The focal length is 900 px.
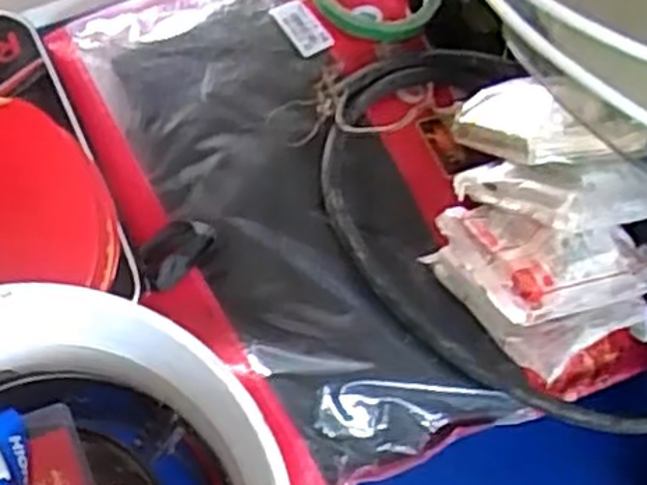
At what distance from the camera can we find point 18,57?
0.66m

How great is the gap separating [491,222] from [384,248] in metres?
0.07

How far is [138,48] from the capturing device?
2.172ft

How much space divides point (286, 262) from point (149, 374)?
0.18m

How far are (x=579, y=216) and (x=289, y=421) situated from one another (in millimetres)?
206

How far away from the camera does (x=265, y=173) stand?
0.62m

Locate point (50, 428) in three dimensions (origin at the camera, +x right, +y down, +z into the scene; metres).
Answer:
(-0.135, 0.092, 0.429)

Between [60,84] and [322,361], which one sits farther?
[60,84]

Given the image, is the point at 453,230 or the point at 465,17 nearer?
the point at 453,230

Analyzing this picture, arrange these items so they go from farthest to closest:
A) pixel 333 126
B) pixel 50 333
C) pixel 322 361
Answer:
pixel 333 126
pixel 322 361
pixel 50 333

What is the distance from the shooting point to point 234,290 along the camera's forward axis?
23.09 inches

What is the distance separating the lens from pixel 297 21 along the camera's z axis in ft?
2.22

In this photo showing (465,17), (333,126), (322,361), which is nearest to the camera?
(322,361)

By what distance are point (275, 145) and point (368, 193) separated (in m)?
0.07

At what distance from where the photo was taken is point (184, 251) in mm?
585

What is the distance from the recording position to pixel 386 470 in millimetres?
557

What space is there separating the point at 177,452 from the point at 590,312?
26.3cm

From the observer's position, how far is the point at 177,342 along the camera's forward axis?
14.51 inches

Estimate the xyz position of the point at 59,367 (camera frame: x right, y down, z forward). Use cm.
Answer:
(-13.7, 6.4, 45.1)

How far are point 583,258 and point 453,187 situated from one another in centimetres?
10.0

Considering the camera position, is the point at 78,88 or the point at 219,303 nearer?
the point at 219,303

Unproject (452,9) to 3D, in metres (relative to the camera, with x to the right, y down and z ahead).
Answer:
(0.093, -0.171, 0.713)

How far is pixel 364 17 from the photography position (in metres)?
0.68
